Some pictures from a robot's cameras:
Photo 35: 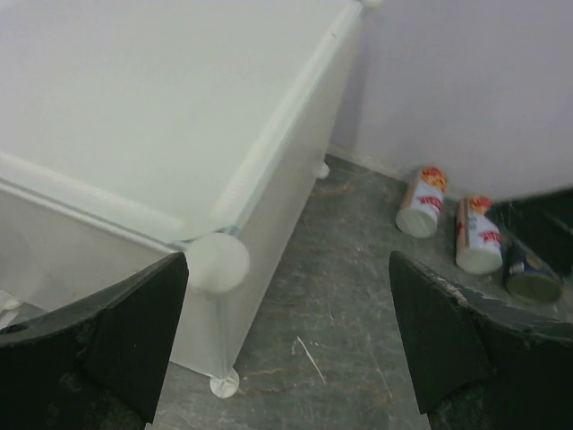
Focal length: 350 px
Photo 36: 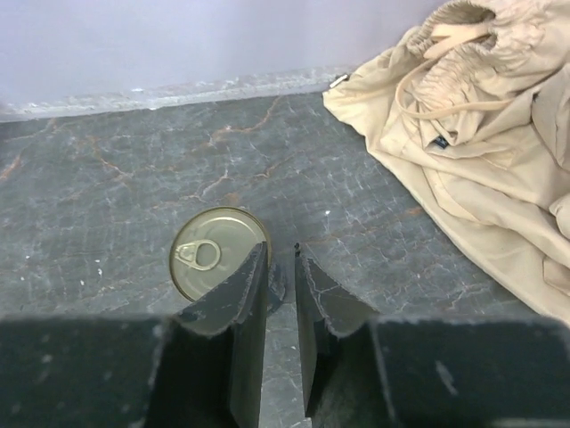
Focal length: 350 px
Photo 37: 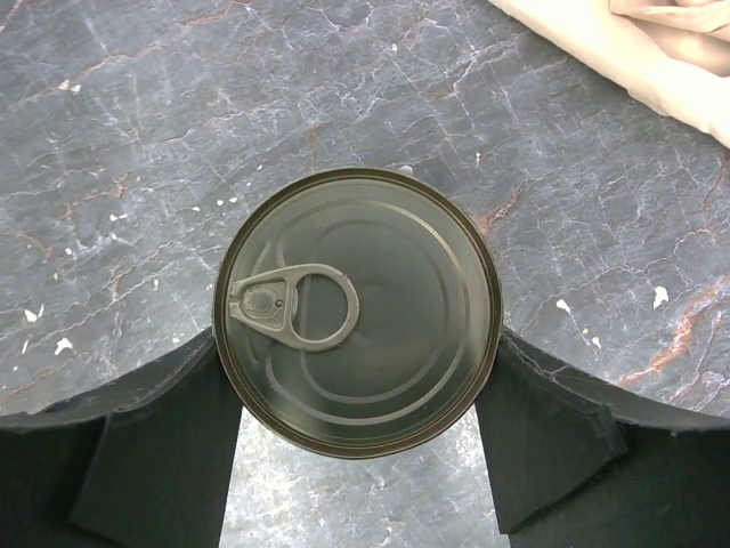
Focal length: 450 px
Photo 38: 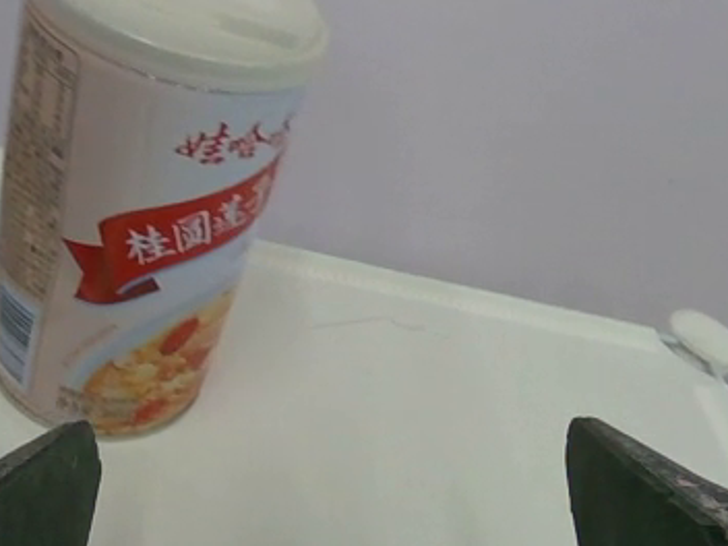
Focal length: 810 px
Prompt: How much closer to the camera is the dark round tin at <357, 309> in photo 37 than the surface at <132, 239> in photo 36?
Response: 0.263 m

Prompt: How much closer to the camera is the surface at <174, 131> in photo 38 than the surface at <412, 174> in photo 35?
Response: 0.506 m

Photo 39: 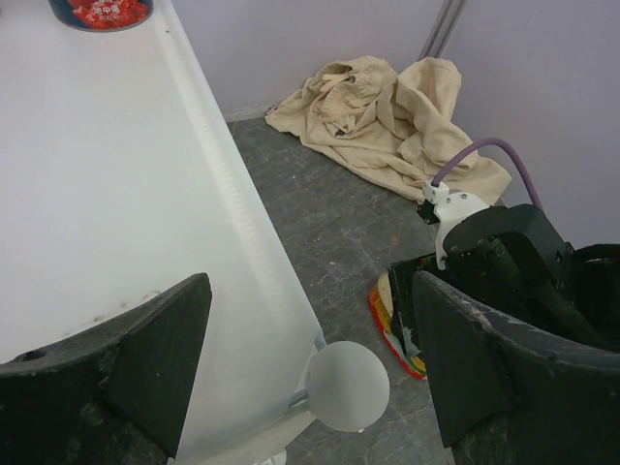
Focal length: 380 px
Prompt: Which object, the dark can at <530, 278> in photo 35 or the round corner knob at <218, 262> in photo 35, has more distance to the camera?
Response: The dark can

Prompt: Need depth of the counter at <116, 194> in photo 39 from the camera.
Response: Approx. 0.197 m

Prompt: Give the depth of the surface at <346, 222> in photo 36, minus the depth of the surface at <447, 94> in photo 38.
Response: -0.084 m

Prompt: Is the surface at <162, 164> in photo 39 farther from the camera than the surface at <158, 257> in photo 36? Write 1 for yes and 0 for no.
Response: 0

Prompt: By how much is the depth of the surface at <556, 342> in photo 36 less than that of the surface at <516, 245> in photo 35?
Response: 0.183 m

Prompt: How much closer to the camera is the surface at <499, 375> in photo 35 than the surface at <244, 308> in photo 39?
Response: 0.100 m

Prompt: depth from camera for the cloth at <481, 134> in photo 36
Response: Approx. 0.334 m

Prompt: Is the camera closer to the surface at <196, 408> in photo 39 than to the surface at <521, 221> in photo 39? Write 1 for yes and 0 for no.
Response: 1

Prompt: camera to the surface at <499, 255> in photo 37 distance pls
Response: Approx. 0.226 m

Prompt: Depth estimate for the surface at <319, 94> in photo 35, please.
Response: Approx. 0.319 m

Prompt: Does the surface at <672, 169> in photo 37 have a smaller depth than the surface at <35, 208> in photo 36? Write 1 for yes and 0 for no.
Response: 1

